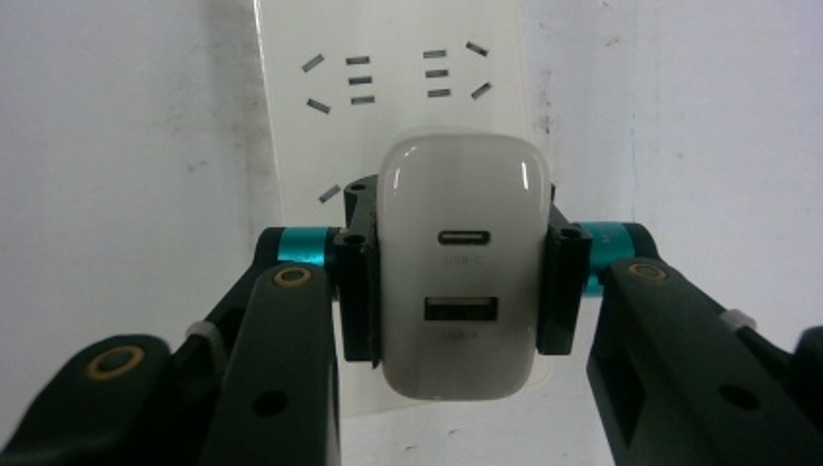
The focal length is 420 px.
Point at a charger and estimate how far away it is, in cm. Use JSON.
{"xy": [464, 197], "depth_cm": 8.3}
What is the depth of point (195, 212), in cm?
16.2
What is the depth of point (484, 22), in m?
0.139
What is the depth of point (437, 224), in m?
0.083
